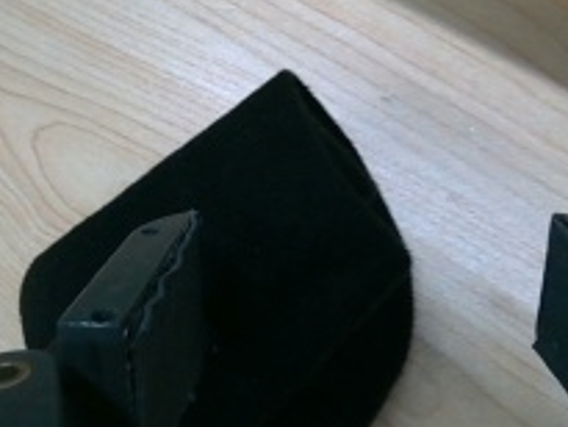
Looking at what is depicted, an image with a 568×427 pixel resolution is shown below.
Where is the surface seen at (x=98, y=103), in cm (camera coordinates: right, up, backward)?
(-5.7, 3.4, -18.9)

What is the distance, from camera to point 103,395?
0.069 metres

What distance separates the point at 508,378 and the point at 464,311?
0.060 feet

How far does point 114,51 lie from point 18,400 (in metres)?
0.148

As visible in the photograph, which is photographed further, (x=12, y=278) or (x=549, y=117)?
(x=12, y=278)

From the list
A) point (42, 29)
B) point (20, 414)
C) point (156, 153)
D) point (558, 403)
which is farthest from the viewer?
point (42, 29)

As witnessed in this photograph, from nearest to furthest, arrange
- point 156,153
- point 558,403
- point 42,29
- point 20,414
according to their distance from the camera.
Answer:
1. point 20,414
2. point 558,403
3. point 156,153
4. point 42,29

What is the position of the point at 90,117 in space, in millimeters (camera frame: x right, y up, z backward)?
(-59, 29, -188)

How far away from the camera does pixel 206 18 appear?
0.186 meters

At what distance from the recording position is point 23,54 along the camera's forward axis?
202 millimetres

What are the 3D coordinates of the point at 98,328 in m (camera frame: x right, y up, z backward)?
(-0.020, -0.013, -0.068)

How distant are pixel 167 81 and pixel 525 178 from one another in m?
0.106

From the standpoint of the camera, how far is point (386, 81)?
0.164 metres

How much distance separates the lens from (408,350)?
144 mm

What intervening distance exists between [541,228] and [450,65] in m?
0.050

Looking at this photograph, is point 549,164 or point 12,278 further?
point 12,278

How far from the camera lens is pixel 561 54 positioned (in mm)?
152

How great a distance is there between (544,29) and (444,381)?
0.095 m

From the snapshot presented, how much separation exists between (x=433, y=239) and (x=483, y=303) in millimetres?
20

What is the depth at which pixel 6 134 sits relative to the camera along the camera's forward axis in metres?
0.195

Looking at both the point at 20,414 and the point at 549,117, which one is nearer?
the point at 20,414

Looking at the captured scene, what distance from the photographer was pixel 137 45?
0.190 metres

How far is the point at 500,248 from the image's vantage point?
0.145 metres
